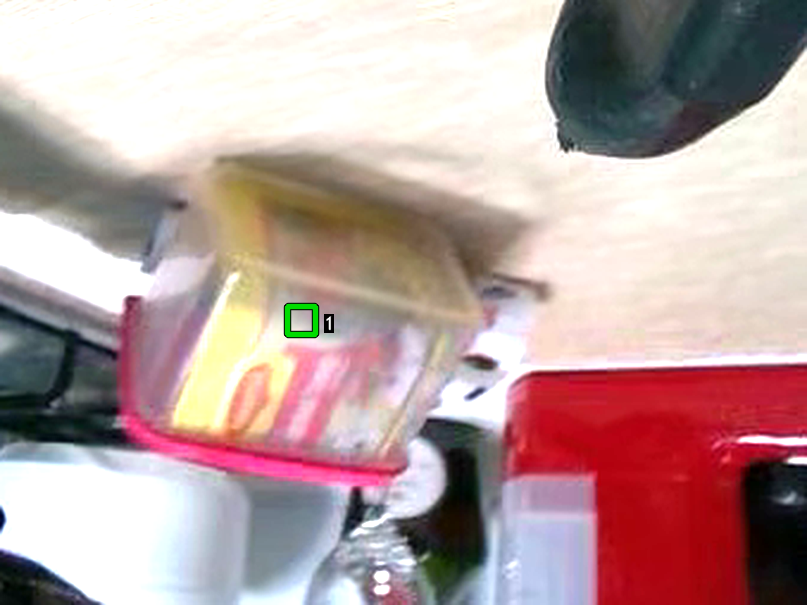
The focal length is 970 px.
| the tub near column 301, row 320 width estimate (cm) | 10 |
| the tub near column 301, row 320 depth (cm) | 26 |
